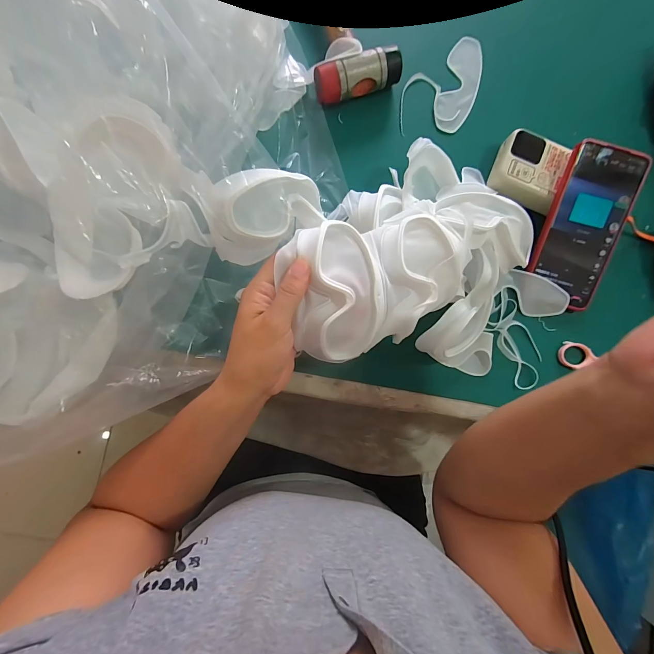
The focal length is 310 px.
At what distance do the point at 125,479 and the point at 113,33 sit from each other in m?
0.360

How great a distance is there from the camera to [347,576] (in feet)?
0.711

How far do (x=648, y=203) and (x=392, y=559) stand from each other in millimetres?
510

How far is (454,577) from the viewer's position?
235 millimetres

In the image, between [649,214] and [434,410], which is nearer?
[434,410]

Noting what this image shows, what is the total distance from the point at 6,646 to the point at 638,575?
1185 mm

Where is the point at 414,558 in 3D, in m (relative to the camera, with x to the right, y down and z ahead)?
(0.067, 0.178, 0.239)

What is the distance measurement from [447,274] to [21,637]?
13.99 inches

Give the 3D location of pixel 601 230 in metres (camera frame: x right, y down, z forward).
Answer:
(0.297, -0.105, 0.336)

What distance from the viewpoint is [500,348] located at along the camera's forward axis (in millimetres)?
352

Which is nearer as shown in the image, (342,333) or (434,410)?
(342,333)

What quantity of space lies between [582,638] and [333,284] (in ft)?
0.917

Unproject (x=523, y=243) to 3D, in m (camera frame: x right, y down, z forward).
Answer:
(0.205, -0.088, 0.324)

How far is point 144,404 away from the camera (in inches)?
10.58

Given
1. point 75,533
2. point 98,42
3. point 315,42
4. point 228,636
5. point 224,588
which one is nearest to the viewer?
point 228,636

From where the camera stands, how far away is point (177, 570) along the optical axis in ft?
0.646

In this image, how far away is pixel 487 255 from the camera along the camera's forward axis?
1.007 ft

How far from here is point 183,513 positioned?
312 mm

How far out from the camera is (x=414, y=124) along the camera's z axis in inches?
14.67

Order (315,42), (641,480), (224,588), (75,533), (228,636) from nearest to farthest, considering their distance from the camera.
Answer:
(228,636) → (224,588) → (75,533) → (315,42) → (641,480)

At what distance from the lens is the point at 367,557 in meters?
0.230

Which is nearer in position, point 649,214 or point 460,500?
point 460,500

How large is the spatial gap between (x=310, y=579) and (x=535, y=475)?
0.611 feet
